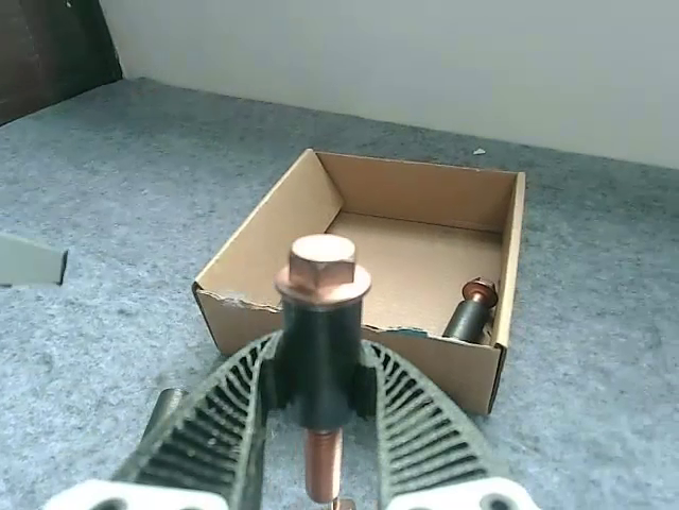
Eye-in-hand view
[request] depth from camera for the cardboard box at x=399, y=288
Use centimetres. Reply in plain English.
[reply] The distance between the lens and the cardboard box at x=399, y=288 is 30.0 centimetres.
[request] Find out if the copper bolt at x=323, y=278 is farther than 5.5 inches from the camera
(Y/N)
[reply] N
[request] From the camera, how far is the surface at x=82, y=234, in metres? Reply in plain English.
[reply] The surface at x=82, y=234 sits 0.381 metres from the camera.
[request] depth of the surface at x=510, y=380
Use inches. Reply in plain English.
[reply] The surface at x=510, y=380 appears at a camera distance of 9.6 inches.
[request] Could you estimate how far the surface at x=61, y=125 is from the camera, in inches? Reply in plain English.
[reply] The depth of the surface at x=61, y=125 is 22.4 inches.
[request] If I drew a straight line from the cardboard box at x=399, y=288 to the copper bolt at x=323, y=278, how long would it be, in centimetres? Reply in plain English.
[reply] From the cardboard box at x=399, y=288 to the copper bolt at x=323, y=278 it is 20.5 centimetres.
